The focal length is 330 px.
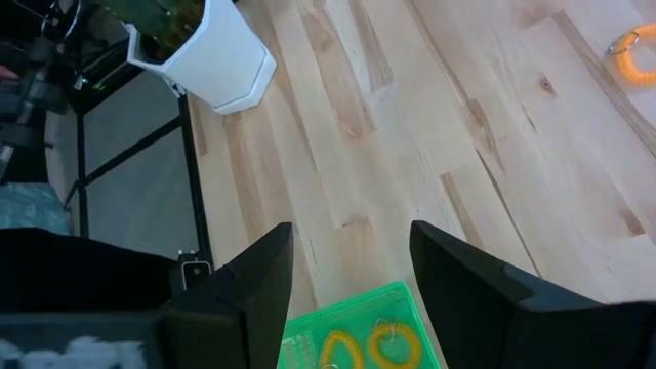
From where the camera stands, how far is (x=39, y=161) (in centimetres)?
227.9

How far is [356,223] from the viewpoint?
0.383 m

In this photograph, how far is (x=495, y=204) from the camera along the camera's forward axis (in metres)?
0.324

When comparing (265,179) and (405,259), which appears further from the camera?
(265,179)

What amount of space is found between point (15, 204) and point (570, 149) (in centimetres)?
255.7

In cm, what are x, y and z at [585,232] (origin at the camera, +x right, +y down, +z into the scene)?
(22.7, 4.3, 28.8)

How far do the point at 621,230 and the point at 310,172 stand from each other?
12.25 inches

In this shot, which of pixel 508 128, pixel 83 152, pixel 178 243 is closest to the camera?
pixel 508 128

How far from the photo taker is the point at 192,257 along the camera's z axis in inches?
17.18

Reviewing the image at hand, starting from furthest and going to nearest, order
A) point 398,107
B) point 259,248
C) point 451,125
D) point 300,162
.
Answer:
point 300,162 → point 398,107 → point 451,125 → point 259,248

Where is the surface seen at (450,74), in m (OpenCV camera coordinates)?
(0.139, -0.121, 0.371)

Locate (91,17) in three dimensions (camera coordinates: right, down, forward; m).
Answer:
(-1.789, -1.262, 2.522)

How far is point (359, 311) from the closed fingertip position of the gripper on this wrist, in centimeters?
26.7

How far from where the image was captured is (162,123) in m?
1.898

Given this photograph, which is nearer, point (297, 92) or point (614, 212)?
point (614, 212)

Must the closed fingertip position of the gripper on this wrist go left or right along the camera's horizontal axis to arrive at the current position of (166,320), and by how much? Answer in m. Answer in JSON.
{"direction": "left", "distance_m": 0.028}

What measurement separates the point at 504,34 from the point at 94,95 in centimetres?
73.0

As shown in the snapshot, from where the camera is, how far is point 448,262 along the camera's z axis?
80 millimetres

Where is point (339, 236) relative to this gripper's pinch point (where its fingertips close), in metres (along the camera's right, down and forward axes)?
(0.006, 0.043, 0.280)

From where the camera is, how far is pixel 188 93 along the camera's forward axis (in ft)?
1.839

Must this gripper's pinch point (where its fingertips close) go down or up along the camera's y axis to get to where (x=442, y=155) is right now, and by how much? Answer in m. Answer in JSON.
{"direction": "up", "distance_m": 0.048}

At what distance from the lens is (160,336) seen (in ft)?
0.116

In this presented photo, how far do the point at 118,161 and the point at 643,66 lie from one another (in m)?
2.310

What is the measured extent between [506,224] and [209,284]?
1.043 ft

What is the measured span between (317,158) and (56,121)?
287.3cm

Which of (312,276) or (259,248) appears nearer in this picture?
(259,248)

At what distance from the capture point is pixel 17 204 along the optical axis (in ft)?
6.218
